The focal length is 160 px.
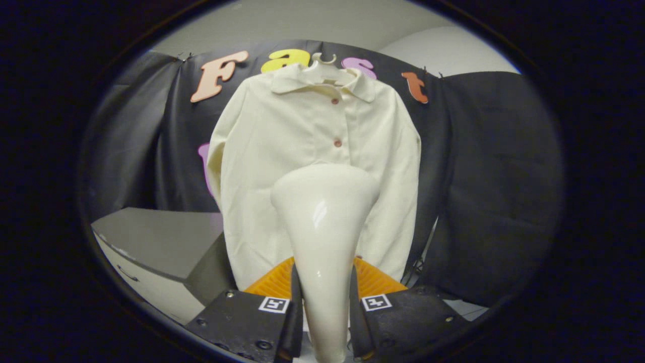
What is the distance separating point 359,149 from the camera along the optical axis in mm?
302

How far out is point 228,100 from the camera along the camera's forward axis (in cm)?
47.6

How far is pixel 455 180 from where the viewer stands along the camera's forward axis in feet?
2.511

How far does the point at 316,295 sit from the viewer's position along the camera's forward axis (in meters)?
0.092

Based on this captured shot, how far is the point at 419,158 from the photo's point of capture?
34.9cm

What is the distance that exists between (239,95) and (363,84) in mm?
269

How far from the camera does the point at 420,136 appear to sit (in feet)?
2.405

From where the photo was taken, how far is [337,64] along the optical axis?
578 millimetres

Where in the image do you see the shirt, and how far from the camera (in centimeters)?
[296,138], 27.1 centimeters

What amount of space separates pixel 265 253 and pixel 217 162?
0.202 m

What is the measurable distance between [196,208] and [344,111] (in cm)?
68.7

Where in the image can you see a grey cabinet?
(151, 242)

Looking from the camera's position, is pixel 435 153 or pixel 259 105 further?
pixel 435 153

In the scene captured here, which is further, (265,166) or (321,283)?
(265,166)

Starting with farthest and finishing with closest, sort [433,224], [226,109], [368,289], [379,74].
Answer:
[433,224] → [379,74] → [226,109] → [368,289]

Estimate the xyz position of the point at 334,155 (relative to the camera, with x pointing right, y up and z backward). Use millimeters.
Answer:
(15, 68, -288)

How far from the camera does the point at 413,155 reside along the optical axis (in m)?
0.335

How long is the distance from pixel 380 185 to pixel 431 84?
108.5 centimetres

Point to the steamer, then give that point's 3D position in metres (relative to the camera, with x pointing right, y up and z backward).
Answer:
[324, 237], at (-0.001, -0.040, -0.112)

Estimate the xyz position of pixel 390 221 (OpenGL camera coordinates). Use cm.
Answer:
(13.5, -7.8, -31.8)
